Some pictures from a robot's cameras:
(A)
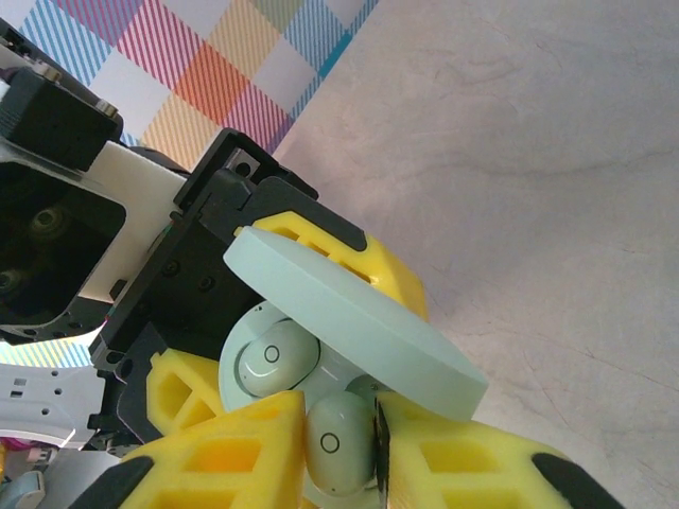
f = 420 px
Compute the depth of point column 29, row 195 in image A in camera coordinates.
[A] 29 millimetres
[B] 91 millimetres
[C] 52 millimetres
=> [B]
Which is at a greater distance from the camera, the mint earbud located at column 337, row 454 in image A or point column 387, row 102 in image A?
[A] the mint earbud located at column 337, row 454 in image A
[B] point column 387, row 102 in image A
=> [B]
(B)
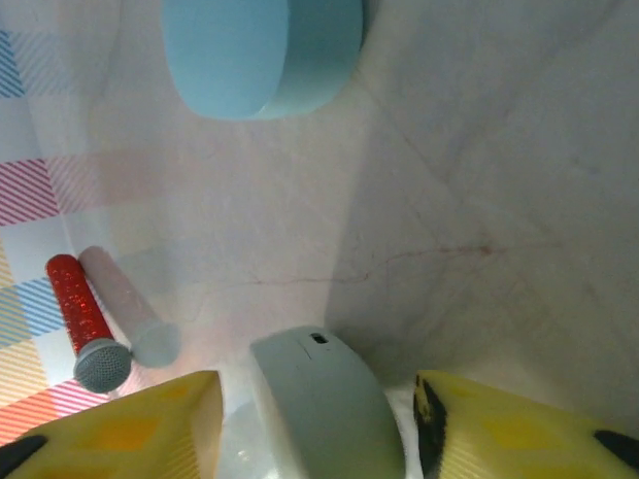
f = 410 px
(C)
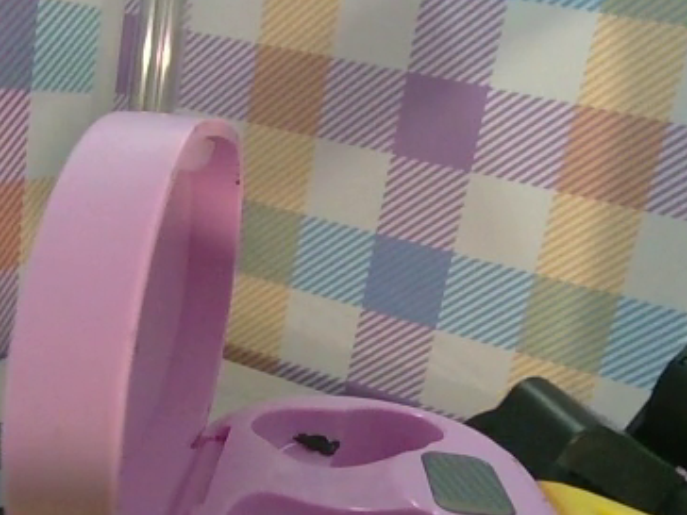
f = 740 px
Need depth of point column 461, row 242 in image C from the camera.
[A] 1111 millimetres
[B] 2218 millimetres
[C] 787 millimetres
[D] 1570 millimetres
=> [C]
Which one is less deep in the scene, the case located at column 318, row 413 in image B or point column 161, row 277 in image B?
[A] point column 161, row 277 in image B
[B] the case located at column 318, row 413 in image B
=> [B]
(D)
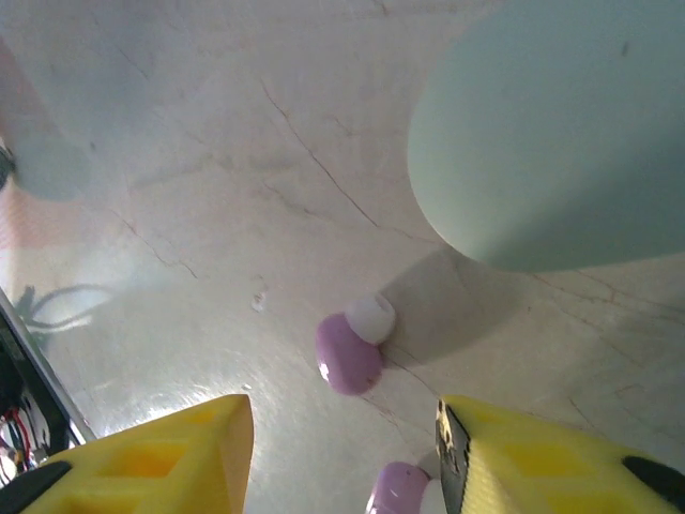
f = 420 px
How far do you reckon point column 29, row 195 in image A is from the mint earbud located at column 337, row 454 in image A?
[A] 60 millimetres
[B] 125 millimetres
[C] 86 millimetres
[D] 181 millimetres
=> [C]
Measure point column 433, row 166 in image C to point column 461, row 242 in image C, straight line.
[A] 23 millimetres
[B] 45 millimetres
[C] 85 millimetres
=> [C]
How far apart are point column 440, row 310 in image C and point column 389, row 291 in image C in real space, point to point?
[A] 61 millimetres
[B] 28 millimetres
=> [A]
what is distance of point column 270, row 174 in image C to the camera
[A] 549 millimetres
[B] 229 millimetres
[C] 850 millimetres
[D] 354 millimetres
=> [C]
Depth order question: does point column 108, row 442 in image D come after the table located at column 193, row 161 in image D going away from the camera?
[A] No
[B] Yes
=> [A]
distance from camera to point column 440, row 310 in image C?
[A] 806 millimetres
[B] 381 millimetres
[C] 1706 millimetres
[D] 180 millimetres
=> [A]
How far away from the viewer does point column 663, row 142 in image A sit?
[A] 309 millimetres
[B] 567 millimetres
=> [A]
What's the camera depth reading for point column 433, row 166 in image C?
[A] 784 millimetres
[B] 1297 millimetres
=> [A]
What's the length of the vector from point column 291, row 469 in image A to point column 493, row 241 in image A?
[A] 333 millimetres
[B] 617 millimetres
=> [A]
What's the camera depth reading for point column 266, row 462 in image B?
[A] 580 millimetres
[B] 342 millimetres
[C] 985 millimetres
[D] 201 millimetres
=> [D]
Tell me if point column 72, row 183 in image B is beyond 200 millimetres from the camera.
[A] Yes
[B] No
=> [A]
